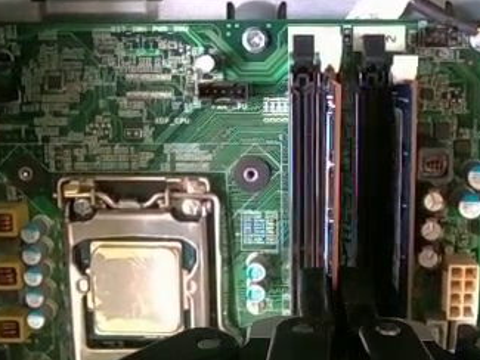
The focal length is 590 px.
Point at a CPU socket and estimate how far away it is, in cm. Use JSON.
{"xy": [142, 232], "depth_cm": 19.0}
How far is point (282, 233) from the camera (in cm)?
19.4
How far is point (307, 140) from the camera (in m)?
0.183
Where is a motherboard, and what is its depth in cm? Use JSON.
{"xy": [49, 198], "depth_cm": 19.3}
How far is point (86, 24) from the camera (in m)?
0.187
